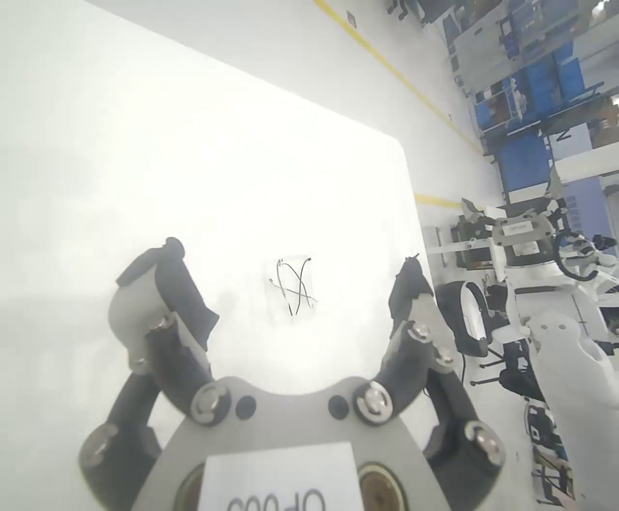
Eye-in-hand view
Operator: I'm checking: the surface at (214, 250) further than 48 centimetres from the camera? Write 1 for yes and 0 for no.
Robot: 0
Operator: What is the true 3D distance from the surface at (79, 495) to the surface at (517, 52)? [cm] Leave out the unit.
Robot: 606.2
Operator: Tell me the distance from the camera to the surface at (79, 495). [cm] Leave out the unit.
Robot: 17.2
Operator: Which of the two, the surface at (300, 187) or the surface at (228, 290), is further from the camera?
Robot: surface at (300, 187)
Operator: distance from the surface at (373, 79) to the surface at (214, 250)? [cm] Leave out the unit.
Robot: 263.5
